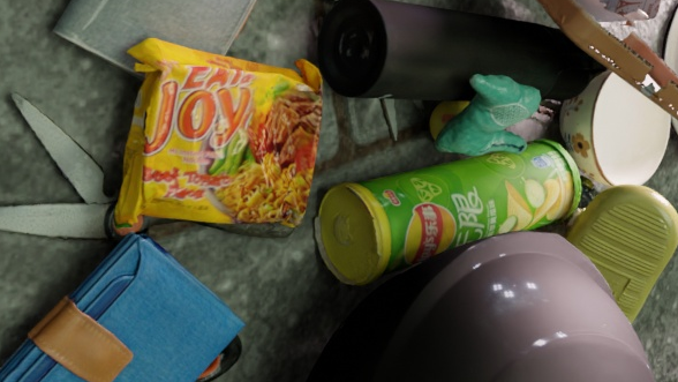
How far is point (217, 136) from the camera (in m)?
0.61
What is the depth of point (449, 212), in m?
0.76
